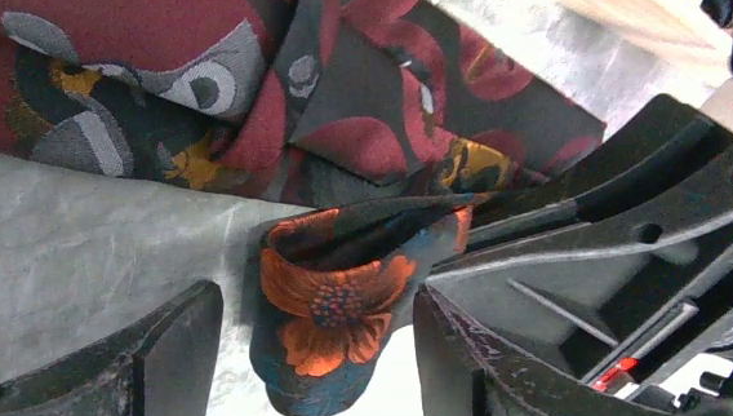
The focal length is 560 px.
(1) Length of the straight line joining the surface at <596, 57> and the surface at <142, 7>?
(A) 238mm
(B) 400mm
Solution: (A)
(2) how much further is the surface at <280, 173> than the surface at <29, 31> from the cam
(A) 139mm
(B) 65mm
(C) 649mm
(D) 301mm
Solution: (B)
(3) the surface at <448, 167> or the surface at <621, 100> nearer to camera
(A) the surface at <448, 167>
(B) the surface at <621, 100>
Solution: (A)
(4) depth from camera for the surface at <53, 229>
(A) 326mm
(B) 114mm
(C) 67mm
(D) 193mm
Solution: (B)
